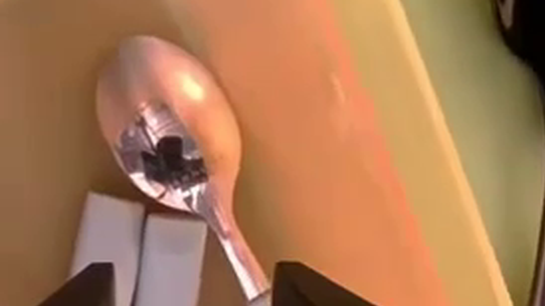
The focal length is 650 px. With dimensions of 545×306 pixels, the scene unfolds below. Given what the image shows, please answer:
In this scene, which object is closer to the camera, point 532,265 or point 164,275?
point 164,275

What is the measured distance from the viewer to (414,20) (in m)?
0.172

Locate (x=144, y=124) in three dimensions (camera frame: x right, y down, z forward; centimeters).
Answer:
(-3.0, -0.7, 15.1)

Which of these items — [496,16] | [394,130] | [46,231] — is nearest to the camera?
[394,130]

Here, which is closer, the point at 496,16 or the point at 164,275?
the point at 164,275

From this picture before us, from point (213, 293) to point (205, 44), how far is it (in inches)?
2.40

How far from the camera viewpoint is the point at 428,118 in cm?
10.5

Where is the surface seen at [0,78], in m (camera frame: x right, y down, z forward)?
(-0.064, -0.018, 0.145)

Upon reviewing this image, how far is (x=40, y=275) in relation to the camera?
0.151m

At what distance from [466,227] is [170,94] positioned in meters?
0.075

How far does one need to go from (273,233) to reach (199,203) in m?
0.021

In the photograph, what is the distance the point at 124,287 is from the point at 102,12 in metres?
0.065

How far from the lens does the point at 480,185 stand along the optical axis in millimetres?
182

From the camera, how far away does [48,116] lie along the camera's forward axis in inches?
5.86

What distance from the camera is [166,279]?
15.2 cm

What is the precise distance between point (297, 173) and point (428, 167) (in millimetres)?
59

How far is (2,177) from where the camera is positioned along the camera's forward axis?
5.78 inches

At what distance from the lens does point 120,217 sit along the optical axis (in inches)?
5.88

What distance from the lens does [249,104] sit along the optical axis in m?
0.160

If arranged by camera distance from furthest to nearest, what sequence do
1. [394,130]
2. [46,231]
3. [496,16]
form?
1. [496,16]
2. [46,231]
3. [394,130]

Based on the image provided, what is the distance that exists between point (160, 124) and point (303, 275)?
0.065 metres

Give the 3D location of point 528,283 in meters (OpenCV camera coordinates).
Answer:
(0.067, 0.035, 0.186)
